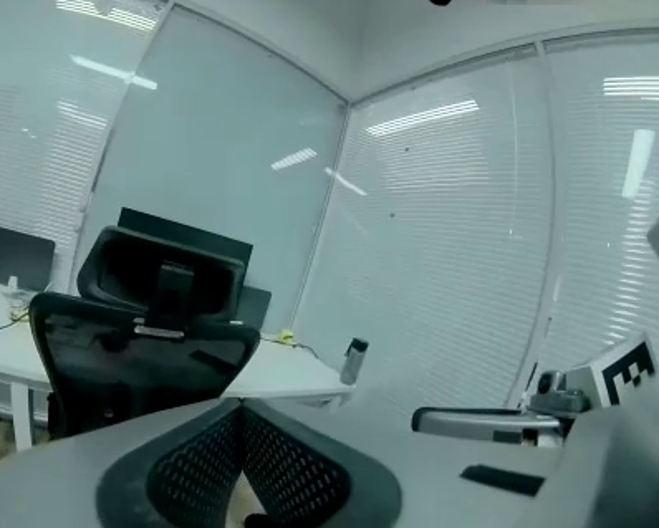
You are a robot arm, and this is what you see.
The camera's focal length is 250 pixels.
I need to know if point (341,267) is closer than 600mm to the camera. No
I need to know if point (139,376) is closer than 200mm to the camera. No
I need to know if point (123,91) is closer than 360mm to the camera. No
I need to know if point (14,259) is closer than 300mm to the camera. No
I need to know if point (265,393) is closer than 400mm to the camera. No
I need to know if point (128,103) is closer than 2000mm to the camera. Yes
